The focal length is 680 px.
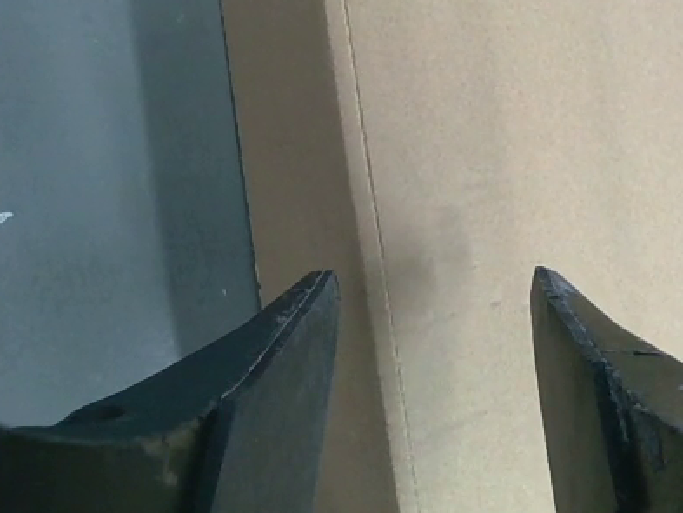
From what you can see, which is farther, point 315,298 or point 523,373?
point 523,373

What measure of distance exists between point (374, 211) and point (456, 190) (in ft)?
0.079

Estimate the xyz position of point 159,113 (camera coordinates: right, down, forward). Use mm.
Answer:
(-50, -40, 192)

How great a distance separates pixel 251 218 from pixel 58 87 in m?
0.062

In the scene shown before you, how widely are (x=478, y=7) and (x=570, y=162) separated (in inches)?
2.06

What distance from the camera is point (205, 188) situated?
0.658ft

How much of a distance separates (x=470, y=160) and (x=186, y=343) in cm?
9.5

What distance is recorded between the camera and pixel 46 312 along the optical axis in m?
0.183

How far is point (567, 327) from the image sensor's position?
0.106 meters

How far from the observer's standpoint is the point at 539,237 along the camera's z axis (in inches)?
7.18

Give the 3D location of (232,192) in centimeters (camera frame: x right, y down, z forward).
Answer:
(-3.2, -1.9, 20.4)

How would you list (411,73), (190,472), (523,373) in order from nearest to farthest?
(190,472) → (411,73) → (523,373)

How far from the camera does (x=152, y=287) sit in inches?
7.68

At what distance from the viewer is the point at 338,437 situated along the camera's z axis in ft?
0.595

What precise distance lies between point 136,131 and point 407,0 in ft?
0.270

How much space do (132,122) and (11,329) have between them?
0.060 meters

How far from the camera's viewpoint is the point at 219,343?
106 millimetres

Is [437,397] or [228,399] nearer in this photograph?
[228,399]

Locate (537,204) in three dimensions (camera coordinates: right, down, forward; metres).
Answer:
(0.054, -0.014, 0.181)

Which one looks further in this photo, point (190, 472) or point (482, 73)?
point (482, 73)

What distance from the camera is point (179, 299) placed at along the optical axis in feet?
0.654

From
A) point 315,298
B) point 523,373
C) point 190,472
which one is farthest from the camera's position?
point 523,373

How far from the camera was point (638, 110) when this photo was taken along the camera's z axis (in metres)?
0.202
